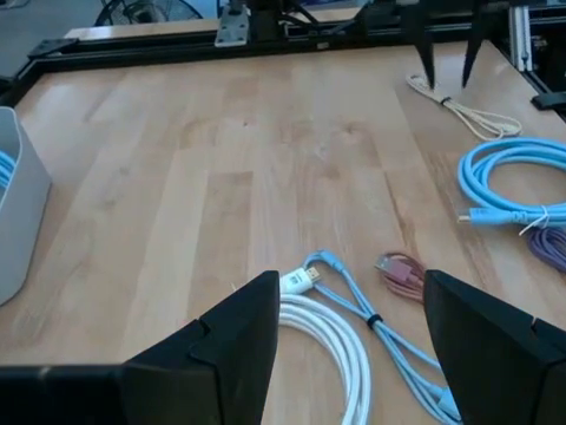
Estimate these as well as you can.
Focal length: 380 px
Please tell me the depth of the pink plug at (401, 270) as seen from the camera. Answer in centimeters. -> 30.4 cm
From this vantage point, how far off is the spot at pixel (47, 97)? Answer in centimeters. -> 58.6 cm
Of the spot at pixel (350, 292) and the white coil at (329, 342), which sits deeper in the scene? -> The spot at pixel (350, 292)
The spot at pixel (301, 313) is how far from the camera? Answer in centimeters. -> 28.1 cm
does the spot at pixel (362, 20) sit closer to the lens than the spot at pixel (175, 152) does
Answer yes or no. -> No
